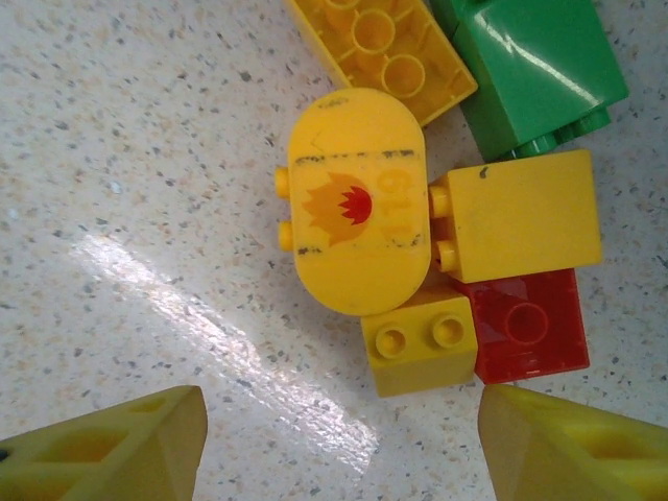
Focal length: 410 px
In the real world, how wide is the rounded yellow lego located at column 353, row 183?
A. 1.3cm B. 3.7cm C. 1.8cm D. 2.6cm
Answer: B. 3.7cm
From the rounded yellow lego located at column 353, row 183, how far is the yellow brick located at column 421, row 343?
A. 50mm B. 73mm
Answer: A. 50mm
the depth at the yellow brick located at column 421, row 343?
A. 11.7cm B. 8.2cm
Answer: A. 11.7cm
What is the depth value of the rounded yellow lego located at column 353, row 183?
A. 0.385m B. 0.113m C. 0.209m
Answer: B. 0.113m
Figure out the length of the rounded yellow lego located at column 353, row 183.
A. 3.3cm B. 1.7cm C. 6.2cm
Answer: C. 6.2cm
